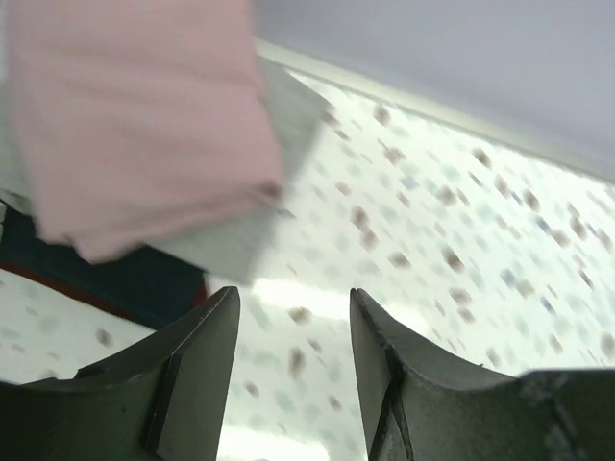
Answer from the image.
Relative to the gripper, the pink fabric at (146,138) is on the left.
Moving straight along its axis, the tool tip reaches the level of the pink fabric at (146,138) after 15.3 cm.
